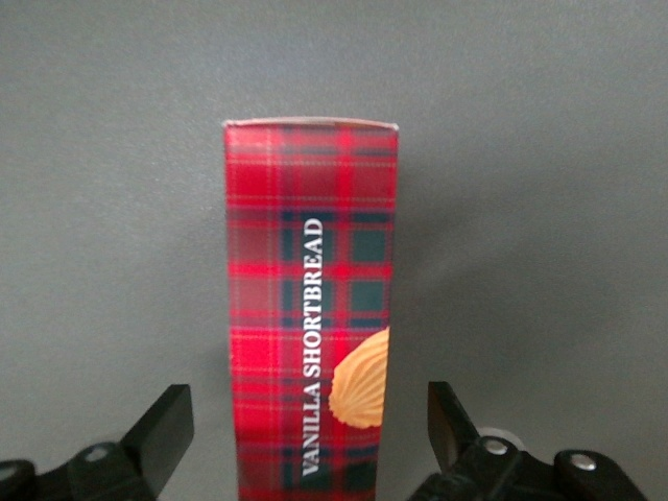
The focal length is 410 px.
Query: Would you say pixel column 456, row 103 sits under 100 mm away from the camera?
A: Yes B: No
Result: B
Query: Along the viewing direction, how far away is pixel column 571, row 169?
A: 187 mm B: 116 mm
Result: A
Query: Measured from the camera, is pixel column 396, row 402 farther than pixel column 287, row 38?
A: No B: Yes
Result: B
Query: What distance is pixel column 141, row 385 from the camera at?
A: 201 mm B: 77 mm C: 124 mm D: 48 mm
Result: A
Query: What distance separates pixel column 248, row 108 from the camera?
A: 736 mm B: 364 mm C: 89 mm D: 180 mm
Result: D
